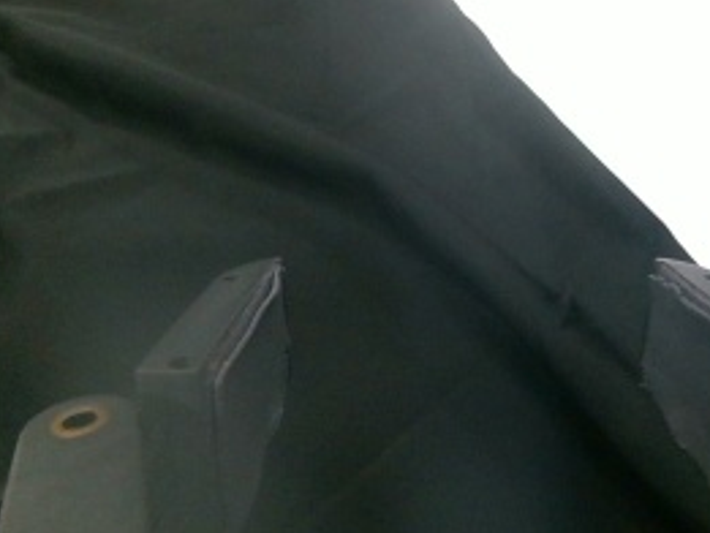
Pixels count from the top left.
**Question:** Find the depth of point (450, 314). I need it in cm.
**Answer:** 16 centimetres

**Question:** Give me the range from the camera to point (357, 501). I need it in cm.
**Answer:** 14 centimetres

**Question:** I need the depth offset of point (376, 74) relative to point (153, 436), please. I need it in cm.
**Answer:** 14 centimetres

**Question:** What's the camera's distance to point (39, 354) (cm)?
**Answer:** 18 centimetres

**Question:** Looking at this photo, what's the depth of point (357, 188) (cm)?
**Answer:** 18 centimetres

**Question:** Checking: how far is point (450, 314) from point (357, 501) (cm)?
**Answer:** 6 centimetres

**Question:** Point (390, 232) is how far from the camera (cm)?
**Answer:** 18 centimetres

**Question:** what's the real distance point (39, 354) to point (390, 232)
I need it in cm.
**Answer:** 11 centimetres

